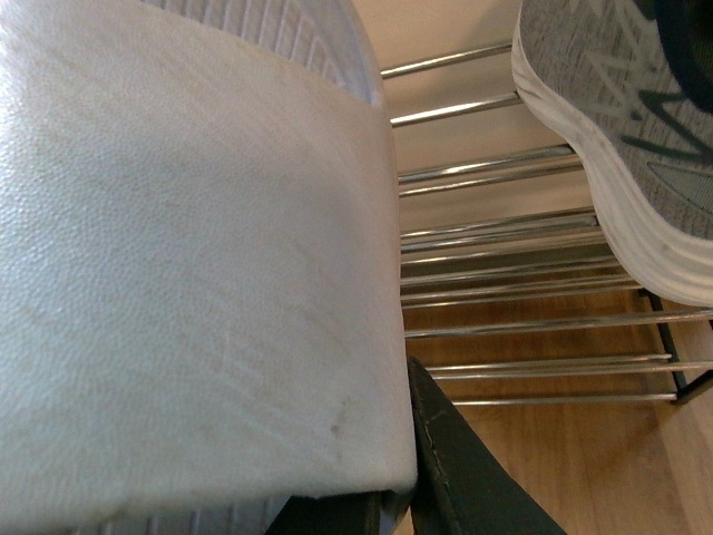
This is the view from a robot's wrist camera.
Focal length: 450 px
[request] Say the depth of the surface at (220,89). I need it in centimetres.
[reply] 6.6 cm
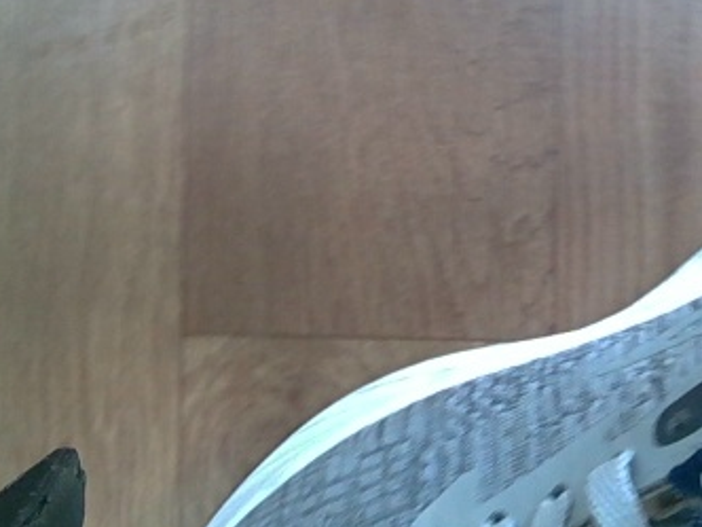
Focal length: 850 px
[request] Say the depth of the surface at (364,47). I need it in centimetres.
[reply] 23.8 cm
